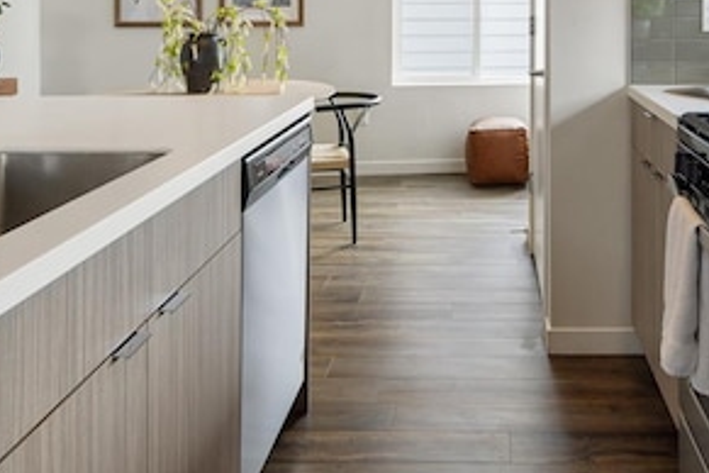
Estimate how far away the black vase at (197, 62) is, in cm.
301.8
